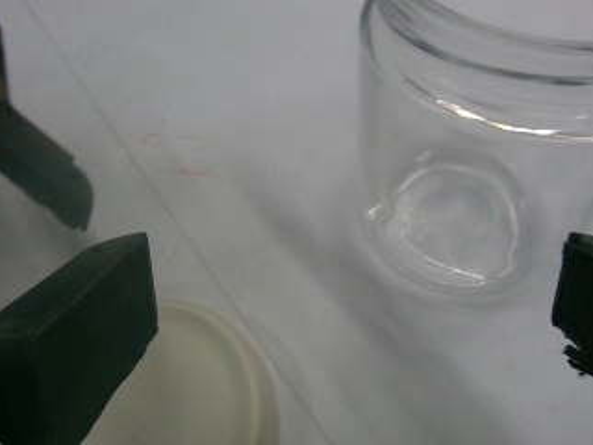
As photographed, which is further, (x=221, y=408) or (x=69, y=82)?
(x=69, y=82)

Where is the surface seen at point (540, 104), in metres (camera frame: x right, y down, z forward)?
(0.126, -0.061, 0.201)

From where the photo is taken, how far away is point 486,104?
0.205m

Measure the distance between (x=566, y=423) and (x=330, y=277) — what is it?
0.091 m

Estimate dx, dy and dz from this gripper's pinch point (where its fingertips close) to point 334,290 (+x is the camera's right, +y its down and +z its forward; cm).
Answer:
(0.1, 2.0, 4.6)

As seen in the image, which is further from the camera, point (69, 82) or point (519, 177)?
point (69, 82)

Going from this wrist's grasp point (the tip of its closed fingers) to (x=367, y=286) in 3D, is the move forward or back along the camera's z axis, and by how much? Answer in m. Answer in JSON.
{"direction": "forward", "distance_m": 0.045}

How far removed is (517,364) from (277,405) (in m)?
0.083

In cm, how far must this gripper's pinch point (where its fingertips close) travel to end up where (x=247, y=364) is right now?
5.1

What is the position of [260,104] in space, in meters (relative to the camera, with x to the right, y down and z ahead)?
(-0.020, -0.065, 0.225)

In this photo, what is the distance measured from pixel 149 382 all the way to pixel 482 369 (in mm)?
110

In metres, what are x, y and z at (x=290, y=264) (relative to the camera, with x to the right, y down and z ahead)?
(-0.002, 0.017, 0.167)

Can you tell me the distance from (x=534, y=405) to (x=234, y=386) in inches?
3.81

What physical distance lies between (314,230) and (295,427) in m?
0.077

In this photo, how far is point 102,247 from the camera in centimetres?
8.0

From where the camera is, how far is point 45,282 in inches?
2.69

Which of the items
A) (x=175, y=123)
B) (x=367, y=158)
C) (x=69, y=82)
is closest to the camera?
(x=367, y=158)

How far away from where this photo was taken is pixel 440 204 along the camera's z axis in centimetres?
17.4

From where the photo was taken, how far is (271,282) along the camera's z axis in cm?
16.3

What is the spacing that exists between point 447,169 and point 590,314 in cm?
11.6

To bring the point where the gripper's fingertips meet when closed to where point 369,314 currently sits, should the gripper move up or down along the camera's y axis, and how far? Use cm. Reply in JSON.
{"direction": "down", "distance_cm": 2.8}

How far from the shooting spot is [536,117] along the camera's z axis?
196mm

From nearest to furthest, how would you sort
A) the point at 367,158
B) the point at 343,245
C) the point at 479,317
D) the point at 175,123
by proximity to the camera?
the point at 479,317
the point at 343,245
the point at 367,158
the point at 175,123

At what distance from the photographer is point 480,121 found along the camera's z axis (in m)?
0.198

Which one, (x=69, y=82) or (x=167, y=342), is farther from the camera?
(x=69, y=82)

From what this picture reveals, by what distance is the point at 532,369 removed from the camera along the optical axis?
0.132 m

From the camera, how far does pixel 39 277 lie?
0.177 metres
